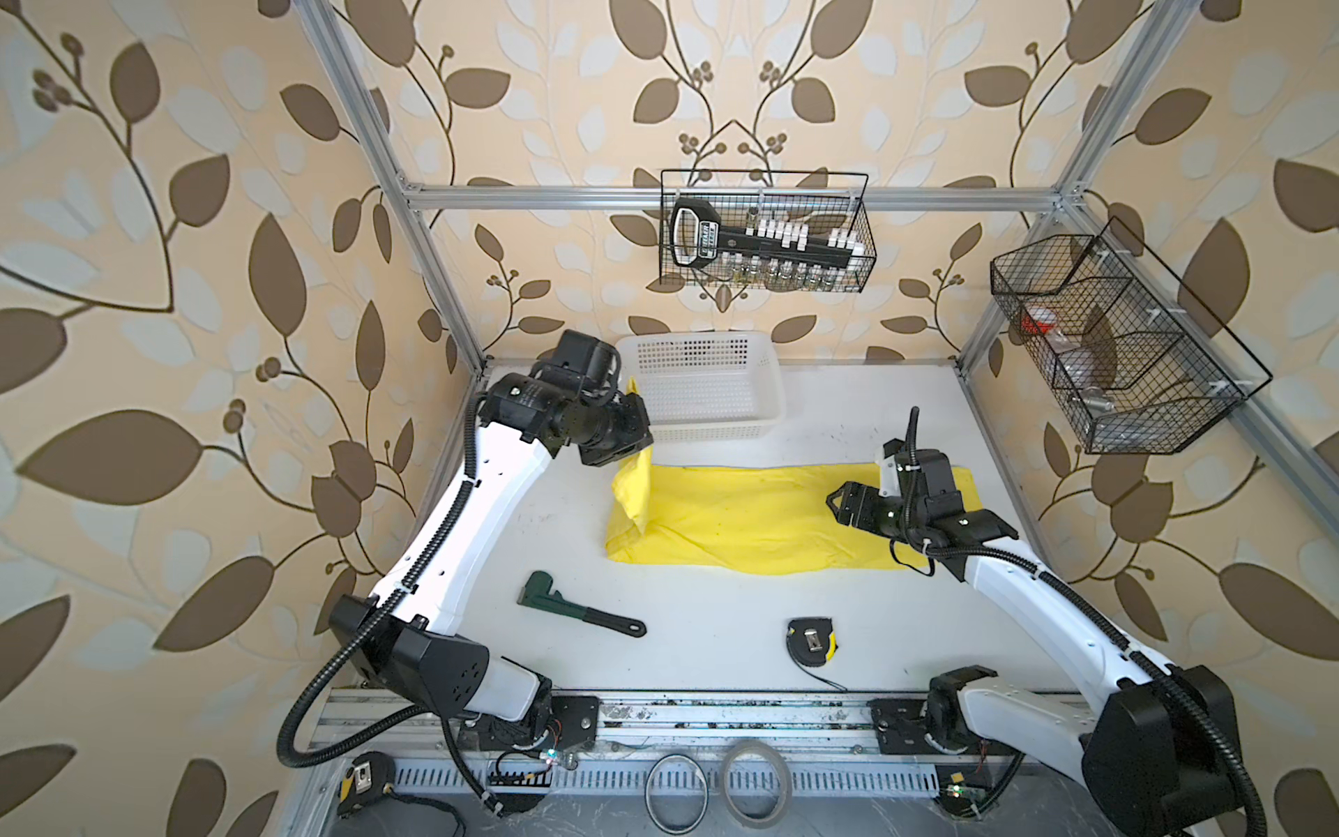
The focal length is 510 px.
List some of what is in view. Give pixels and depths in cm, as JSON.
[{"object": "green pipe wrench", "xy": [539, 591], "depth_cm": 86.7}, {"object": "black yellow tape measure", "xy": [812, 642], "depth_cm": 80.4}, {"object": "side black wire basket", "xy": [1103, 322], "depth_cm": 81.7}, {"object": "red capped item in basket", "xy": [1037, 319], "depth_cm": 82.4}]
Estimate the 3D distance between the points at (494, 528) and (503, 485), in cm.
3.8
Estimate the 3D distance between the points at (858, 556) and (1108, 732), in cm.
47.5
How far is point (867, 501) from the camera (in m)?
0.76
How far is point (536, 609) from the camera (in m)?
0.86
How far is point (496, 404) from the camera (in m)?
0.49
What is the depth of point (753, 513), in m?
0.96
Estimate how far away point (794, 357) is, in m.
1.24
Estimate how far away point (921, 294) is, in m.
1.12
